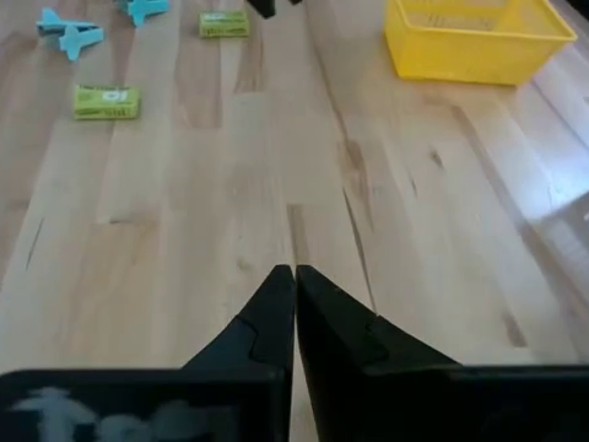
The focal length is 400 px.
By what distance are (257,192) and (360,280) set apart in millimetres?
96

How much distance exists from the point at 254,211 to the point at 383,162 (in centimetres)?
11.5

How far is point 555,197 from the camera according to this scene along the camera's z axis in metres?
0.322

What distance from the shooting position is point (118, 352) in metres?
0.210

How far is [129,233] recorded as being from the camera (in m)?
0.254

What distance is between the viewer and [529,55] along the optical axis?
14.56 inches

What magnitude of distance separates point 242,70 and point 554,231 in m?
0.289

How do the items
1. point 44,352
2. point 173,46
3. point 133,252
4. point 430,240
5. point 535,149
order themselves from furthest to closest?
1. point 173,46
2. point 535,149
3. point 430,240
4. point 133,252
5. point 44,352

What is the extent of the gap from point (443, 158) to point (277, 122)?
13.9 centimetres

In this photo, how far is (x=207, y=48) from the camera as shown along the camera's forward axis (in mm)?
390

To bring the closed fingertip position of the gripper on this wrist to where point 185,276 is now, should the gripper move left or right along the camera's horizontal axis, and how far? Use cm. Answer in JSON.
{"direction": "left", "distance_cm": 6.9}

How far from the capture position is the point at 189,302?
0.232 m

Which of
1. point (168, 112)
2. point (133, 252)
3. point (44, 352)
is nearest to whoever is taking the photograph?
point (44, 352)

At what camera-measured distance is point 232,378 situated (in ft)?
0.110

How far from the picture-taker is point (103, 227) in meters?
0.255

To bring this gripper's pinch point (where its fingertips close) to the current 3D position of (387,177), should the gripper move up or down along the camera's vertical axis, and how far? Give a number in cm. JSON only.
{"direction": "up", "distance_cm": 5.1}

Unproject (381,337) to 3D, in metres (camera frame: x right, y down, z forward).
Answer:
(0.014, 0.019, 0.069)

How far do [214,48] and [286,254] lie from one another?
0.245 m

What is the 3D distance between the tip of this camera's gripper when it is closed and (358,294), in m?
0.148

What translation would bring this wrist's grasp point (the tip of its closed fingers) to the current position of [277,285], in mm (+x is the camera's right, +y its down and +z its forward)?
(-6, -3, -19)

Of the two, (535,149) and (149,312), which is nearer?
(149,312)

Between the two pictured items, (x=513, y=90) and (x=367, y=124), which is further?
(x=513, y=90)

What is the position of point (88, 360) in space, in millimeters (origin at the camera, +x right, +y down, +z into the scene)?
(-110, 75, 205)

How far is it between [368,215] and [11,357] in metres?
0.234

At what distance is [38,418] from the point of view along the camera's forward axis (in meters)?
0.032

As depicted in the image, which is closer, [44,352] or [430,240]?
[44,352]

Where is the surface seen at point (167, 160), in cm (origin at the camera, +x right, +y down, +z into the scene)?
(-9.6, -4.6, 29.6)
